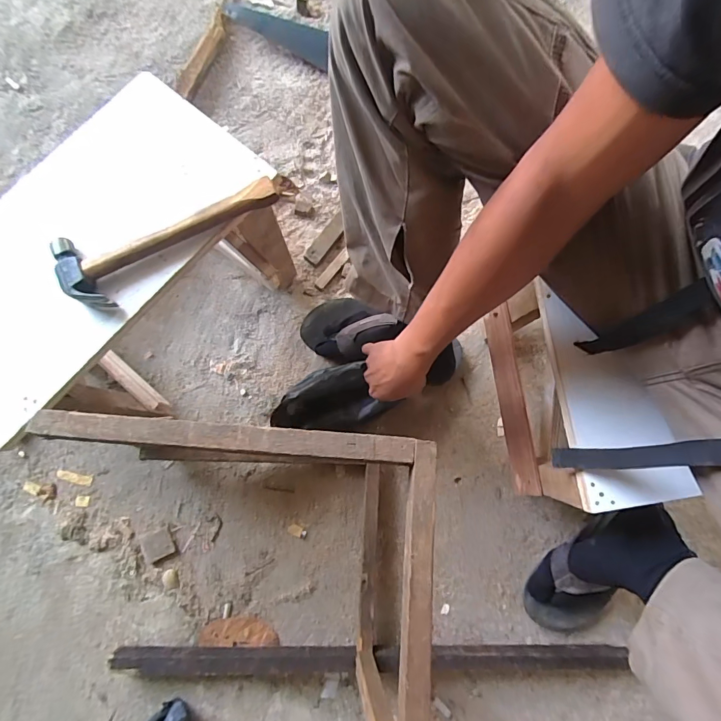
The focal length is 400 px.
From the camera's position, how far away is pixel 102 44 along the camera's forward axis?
2.646 feet

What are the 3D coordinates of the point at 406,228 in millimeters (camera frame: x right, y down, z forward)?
(49, -142, 434)

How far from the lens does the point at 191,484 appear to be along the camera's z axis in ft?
2.20

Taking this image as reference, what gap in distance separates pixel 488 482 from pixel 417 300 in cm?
36.3

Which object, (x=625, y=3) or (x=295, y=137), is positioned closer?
(x=625, y=3)

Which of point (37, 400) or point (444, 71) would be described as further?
point (37, 400)

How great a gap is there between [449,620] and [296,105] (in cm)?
95.9

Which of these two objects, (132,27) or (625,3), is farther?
(132,27)

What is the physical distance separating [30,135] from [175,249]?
601 mm

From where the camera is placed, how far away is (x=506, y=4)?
304 mm

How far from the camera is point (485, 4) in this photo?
30.1cm

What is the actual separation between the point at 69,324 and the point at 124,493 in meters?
0.35

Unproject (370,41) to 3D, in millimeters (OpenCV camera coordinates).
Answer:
(8, -255, 322)

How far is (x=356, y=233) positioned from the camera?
51.4 centimetres

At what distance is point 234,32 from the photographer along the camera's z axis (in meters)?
0.80

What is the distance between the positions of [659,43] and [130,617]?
0.84m

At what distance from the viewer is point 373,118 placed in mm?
364

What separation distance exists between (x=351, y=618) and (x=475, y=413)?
1.256ft

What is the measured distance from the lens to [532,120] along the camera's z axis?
13.00 inches

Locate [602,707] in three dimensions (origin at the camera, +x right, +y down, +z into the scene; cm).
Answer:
(37.3, 53.6, 62.2)

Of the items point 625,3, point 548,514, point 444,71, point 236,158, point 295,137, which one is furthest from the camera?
point 295,137

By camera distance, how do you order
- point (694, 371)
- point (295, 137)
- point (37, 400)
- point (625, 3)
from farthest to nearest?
1. point (295, 137)
2. point (37, 400)
3. point (694, 371)
4. point (625, 3)

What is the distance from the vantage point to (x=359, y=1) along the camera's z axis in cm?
30.8
